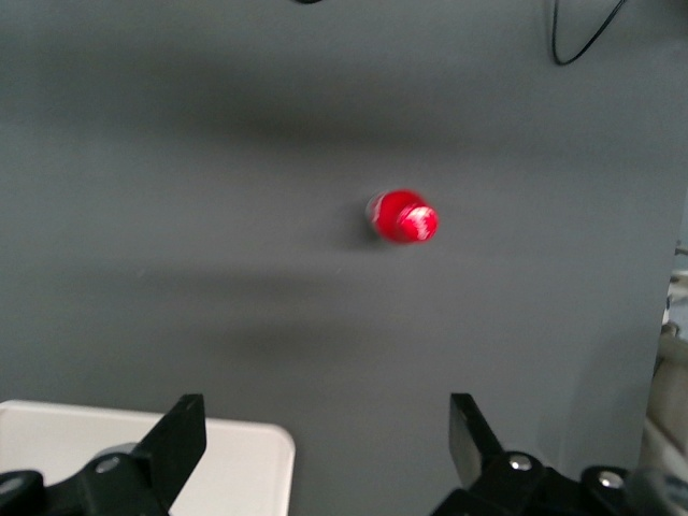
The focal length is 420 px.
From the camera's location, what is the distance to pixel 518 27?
0.466 m

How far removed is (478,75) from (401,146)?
0.392ft

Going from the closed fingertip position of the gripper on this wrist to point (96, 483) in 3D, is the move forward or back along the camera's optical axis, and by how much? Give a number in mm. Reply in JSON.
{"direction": "back", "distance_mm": 63}

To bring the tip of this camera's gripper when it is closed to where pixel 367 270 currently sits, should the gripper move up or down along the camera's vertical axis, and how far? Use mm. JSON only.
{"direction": "up", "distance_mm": 39}

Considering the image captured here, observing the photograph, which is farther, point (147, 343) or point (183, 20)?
point (147, 343)

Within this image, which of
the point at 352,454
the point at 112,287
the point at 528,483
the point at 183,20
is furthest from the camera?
the point at 352,454

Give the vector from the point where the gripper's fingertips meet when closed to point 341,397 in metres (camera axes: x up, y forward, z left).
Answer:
(-0.121, 0.366, 0.000)

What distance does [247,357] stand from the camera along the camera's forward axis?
1.663 ft

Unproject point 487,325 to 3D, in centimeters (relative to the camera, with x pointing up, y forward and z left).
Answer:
(-8.3, 51.8, -17.4)

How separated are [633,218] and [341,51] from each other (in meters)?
0.408

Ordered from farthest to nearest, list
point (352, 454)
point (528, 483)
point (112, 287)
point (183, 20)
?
1. point (352, 454)
2. point (112, 287)
3. point (183, 20)
4. point (528, 483)

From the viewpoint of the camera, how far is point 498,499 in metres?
0.080

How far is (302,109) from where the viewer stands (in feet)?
1.536

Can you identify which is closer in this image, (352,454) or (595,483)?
(595,483)

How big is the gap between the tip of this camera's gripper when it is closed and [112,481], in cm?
7.7

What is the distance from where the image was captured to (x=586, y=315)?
0.524 meters

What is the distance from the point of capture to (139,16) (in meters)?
0.445

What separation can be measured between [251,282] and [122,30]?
0.309 meters

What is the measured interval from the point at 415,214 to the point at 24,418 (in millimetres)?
533

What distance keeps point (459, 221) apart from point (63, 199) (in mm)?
459

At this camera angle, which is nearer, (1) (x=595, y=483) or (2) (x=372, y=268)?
(1) (x=595, y=483)

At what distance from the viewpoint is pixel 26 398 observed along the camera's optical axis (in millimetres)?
498

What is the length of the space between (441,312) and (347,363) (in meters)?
0.132

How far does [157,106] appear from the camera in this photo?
0.459 meters

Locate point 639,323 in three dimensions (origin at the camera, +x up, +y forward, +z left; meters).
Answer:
(-0.083, 0.530, -0.375)

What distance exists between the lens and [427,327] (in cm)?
51.4

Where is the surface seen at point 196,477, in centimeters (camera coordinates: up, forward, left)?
(-27.8, 52.1, 19.4)
